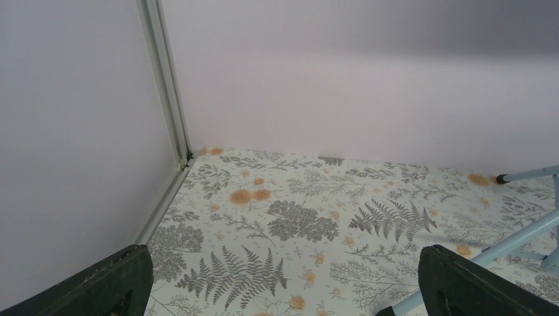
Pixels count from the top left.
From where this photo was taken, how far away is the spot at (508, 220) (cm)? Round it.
51 cm
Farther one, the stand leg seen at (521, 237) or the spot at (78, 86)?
the spot at (78, 86)
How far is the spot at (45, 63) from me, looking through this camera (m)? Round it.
0.31 m
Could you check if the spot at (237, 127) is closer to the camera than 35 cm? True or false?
false
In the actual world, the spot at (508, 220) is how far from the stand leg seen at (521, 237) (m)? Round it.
0.26 m
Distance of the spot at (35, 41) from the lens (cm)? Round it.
30 cm
